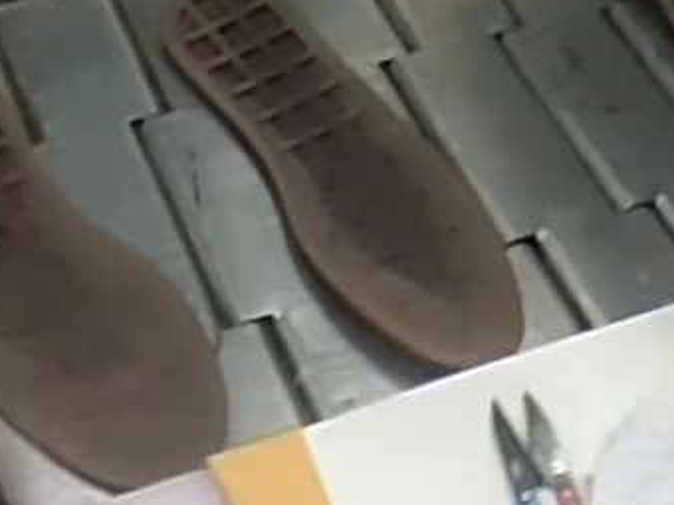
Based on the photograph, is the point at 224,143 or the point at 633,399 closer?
the point at 633,399

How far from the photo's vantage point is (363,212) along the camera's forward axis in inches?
22.95

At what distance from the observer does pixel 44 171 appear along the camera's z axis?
1.924ft

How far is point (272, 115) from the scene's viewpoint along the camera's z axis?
0.61 metres

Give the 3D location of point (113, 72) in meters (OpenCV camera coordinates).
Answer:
(-0.107, -0.087, 0.640)

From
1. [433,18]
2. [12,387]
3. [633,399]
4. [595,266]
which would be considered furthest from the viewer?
[433,18]

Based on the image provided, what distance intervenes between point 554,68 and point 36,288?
0.28 meters

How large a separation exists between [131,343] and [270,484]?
0.12 m

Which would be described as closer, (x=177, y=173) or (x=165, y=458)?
(x=165, y=458)

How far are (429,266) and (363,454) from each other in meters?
0.14

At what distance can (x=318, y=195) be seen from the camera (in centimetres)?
58.8

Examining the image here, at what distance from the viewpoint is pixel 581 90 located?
2.146ft

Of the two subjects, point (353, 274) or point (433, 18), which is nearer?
point (353, 274)

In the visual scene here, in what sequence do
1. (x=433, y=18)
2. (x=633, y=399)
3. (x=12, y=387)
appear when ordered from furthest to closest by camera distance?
(x=433, y=18)
(x=12, y=387)
(x=633, y=399)

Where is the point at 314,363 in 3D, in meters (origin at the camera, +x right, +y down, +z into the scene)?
(-0.009, 0.046, 0.543)

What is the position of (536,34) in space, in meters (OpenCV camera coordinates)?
(0.101, -0.111, 0.677)

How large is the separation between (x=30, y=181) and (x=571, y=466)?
0.896 ft

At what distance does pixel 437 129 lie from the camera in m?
0.63

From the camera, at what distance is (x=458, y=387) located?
47.3 centimetres

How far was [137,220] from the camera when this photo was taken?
57.7 cm

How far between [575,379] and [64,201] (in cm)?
23.8

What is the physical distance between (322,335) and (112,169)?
0.13 m

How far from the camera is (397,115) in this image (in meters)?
0.62
